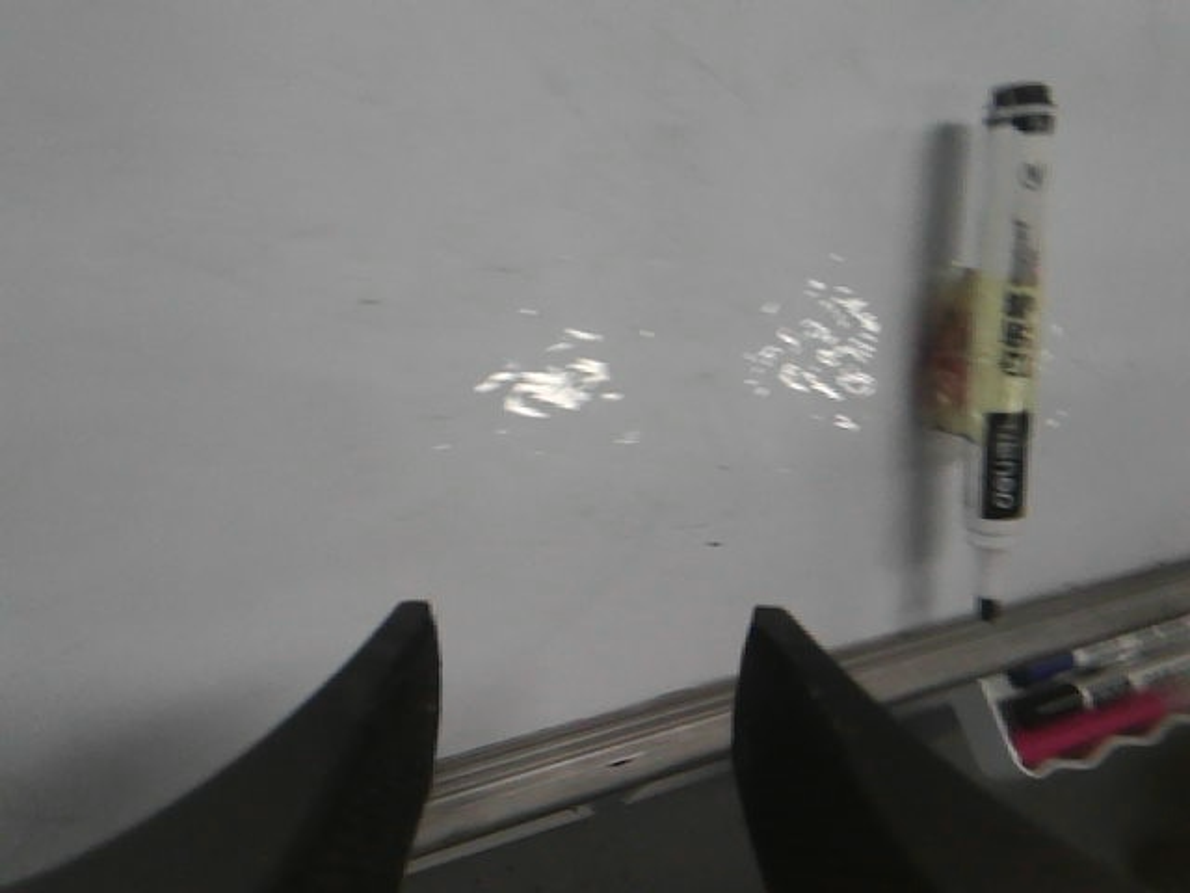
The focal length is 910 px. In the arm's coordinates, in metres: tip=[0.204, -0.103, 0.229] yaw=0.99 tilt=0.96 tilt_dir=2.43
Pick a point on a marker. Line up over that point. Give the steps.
Marker: pixel (1006, 298)
Spot straight below the gripper: (477, 835)
Error right in the picture: about 0.117 m
Error up in the picture: about 0.119 m
Picture right, in the arm's axes = (cos(yaw), sin(yaw)) = (cos(0.99), sin(0.99)) = (0.549, 0.836)
Picture up, in the arm's axes = (-sin(yaw), cos(yaw)) = (-0.836, 0.549)
Move = error right * picture right + error up * picture up = 0.117 * (0.549, 0.836) + 0.119 * (-0.836, 0.549) = (-0.035, 0.163) m
Goal = tip + move = (0.204, -0.103) + (-0.035, 0.163) = (0.169, 0.060) m
Length of the move = sqrt((-0.035)^2 + 0.163^2) = 0.167 m
Lined up already (within 0.02 m)? 0.167 >= 0.02, so no
